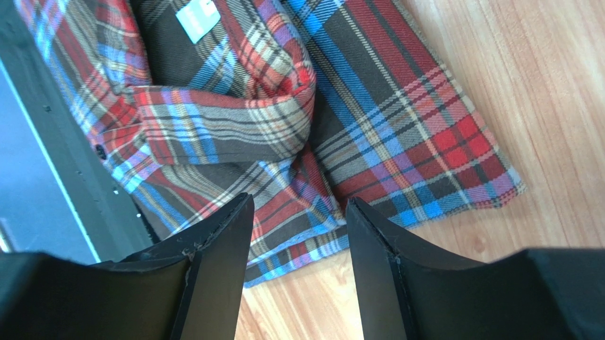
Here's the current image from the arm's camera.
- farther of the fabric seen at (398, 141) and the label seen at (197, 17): label
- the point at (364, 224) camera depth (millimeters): 106
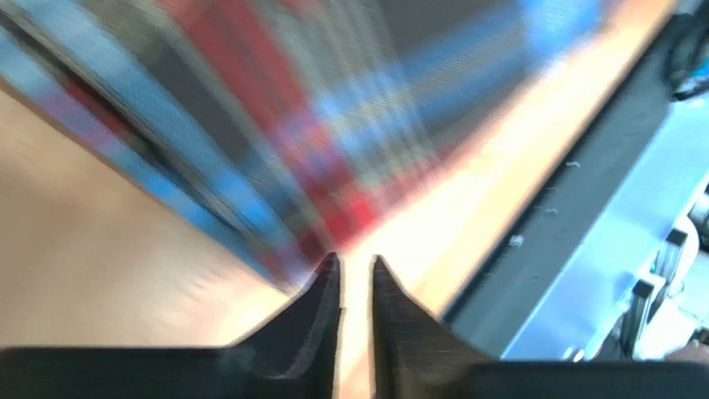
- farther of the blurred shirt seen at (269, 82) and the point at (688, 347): point at (688, 347)
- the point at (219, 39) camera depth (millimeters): 106
